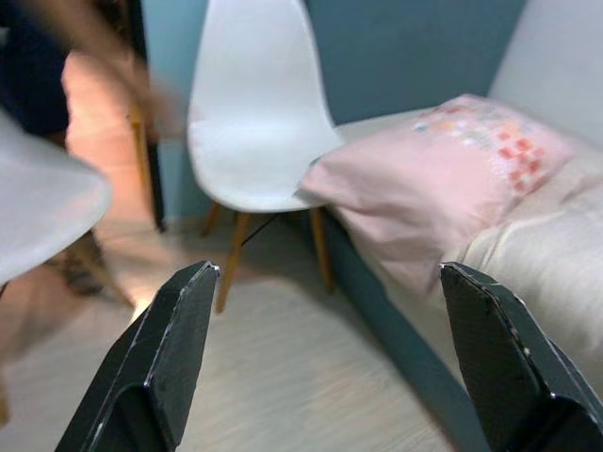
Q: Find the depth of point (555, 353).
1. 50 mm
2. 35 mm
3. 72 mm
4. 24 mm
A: 3.
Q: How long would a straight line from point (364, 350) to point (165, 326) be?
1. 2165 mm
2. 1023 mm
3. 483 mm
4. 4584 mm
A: 2.
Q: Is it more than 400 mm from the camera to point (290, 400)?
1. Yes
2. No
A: 1.
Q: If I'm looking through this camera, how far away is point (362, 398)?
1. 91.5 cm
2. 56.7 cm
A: 1.
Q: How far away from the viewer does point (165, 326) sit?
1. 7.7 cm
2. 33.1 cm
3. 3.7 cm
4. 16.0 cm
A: 1.
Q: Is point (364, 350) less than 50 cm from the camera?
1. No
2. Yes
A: 1.
